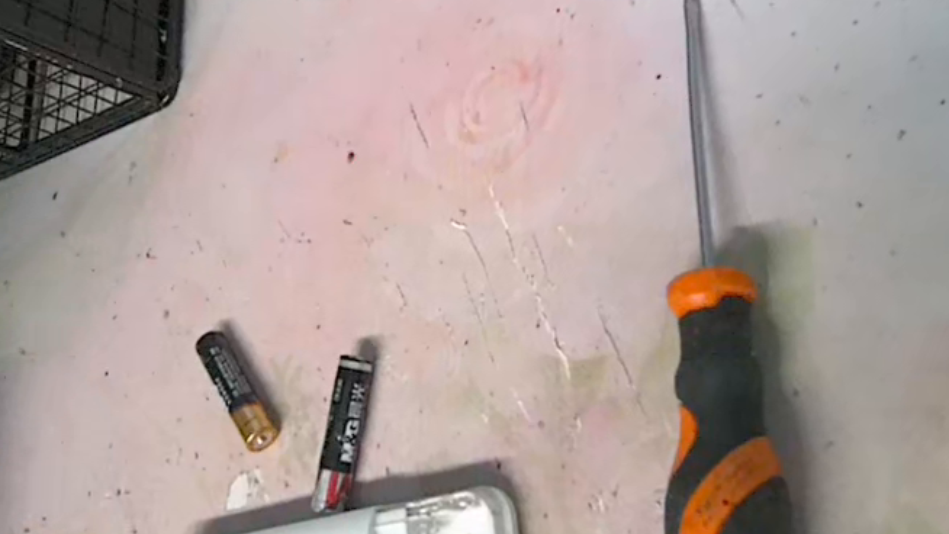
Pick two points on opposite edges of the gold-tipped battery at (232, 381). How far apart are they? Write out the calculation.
Real size ≈ 4.4 cm
Edge pixels: (205, 332), (268, 447)
Size in the image = √((268 - 205)² + (447 - 332)²) = 131 px
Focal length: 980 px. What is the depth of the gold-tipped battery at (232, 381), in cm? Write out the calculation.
Distance = focal length · real size / size in the image = 980 · 4.4 / 131 = 32.9 cm
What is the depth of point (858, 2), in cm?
22.4
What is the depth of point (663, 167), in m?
0.25
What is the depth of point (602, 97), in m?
0.26
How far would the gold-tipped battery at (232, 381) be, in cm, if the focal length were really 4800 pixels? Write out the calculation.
Distance = focal length · real size / size in the image = 4800 · 4.4 / 131 = 161.2 cm
